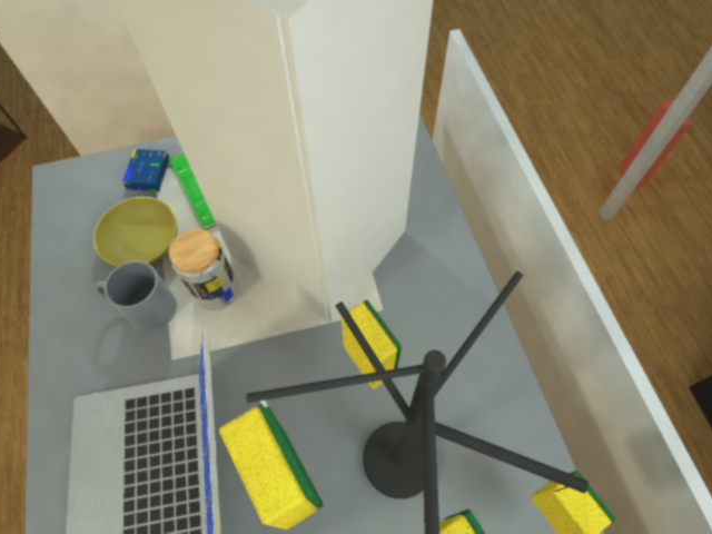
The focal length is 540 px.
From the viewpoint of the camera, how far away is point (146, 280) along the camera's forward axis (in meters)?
0.94

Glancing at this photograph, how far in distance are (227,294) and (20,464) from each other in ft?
4.27

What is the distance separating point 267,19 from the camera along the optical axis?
16.09 inches

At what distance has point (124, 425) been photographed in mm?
841

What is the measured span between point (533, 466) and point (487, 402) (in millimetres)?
323

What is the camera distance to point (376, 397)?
868mm

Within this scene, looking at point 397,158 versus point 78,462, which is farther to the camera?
point 78,462

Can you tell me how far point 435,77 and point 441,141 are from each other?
4.207 ft

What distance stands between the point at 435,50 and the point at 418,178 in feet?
5.68

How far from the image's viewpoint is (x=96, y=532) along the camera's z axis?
77.0cm

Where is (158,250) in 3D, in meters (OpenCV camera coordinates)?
(-0.368, -0.030, 0.997)

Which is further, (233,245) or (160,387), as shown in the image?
(233,245)

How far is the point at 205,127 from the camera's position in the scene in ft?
2.06

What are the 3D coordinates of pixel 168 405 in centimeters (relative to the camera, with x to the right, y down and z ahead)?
(-29.9, 22.1, 85.4)

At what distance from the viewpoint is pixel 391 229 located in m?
0.93

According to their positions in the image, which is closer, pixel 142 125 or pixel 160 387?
pixel 160 387

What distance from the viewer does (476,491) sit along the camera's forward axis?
801 mm
